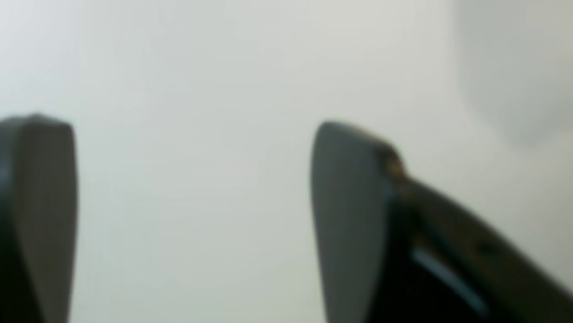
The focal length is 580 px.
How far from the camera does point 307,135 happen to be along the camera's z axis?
0.222 m

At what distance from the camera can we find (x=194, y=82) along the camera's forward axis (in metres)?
0.214

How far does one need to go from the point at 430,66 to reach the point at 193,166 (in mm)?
100

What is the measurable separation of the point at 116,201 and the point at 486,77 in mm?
151

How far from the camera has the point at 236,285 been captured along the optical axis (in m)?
0.208

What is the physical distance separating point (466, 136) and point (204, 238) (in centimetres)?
10.9

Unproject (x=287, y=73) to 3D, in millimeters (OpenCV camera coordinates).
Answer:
(-1, -33, 223)

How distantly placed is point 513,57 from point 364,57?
0.199 feet

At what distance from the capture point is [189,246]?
0.674ft

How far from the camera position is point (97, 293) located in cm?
19.5

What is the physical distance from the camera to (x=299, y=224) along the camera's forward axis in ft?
0.710

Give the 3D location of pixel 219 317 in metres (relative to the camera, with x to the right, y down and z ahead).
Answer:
(-0.025, 0.057, 0.205)

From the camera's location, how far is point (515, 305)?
0.070 m

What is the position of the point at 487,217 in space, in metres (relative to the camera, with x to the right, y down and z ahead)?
(0.075, 0.022, 0.235)

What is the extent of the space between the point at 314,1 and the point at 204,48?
0.047 metres

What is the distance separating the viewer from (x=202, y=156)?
8.31 inches

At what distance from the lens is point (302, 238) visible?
0.216 metres

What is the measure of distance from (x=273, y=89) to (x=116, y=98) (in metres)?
0.059
